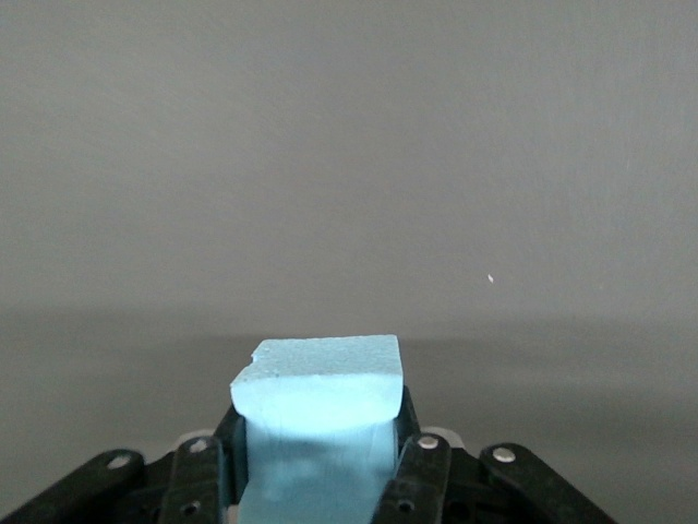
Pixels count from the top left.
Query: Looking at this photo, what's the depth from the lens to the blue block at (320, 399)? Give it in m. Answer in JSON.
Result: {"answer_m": 0.130}
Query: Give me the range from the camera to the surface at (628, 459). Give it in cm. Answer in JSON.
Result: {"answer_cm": 30.2}
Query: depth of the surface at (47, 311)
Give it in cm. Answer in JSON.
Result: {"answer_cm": 29.5}
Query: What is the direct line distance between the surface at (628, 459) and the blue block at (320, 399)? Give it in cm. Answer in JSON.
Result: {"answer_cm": 28.8}
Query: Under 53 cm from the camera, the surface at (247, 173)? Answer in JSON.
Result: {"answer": true}
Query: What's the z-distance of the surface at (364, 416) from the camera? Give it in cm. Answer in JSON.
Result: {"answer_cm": 13.0}
